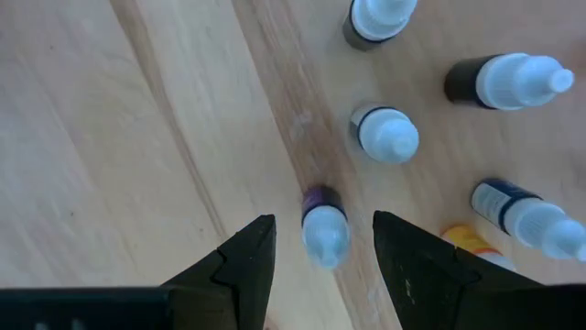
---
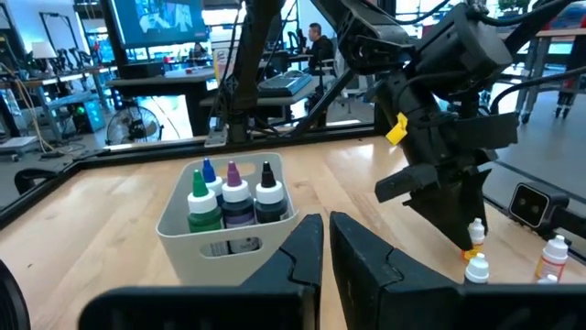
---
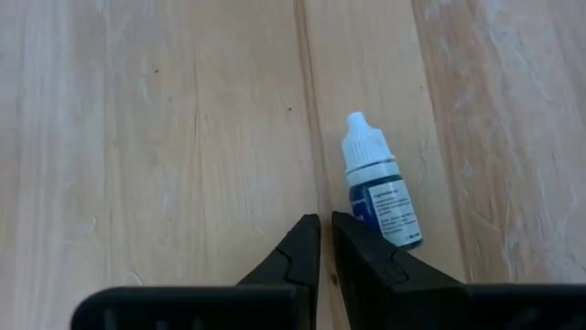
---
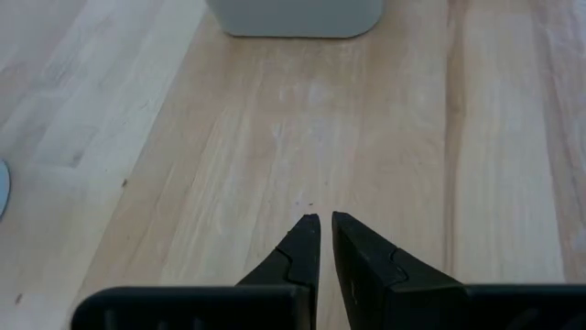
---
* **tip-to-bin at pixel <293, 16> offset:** 12 mm left, 83 mm up and 120 mm forward
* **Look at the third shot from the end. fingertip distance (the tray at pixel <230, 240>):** 182 mm
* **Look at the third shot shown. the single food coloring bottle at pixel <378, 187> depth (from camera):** 96 mm
